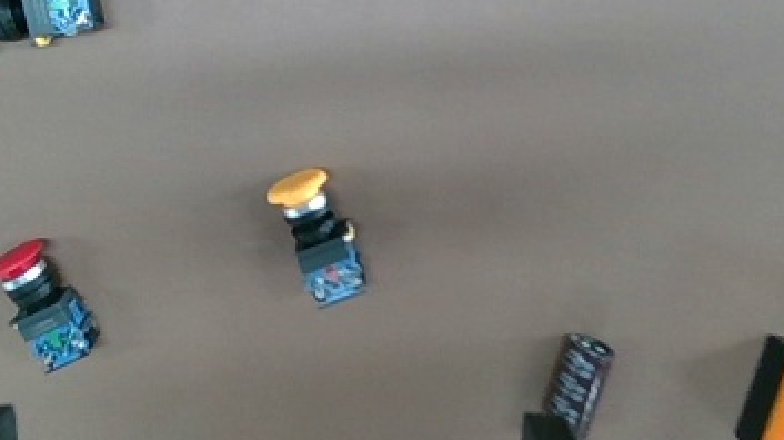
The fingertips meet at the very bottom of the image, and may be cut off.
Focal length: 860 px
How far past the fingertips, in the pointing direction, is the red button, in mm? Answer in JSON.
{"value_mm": 366}

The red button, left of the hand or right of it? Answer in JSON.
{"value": "left"}

